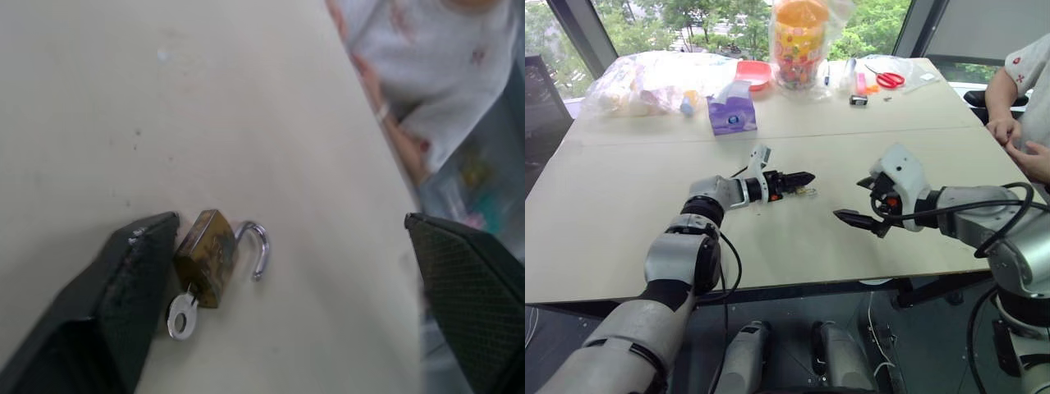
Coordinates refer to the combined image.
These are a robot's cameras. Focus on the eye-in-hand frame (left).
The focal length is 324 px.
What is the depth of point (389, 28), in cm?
68.1
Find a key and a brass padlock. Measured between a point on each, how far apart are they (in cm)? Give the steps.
Key: at (182, 316), depth ≈ 9.1 cm
Brass padlock: at (206, 256), depth ≈ 10.0 cm
Difference across the image ≈ 1.6 cm
Depth difference = 10.0 - 9.1 = 0.9 cm
Straight-line distance = √(difference across the image² + depth difference²) = √(1.6² + 0.9²) = 1.8 cm
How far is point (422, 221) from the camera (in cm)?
9.2
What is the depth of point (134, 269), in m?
0.070
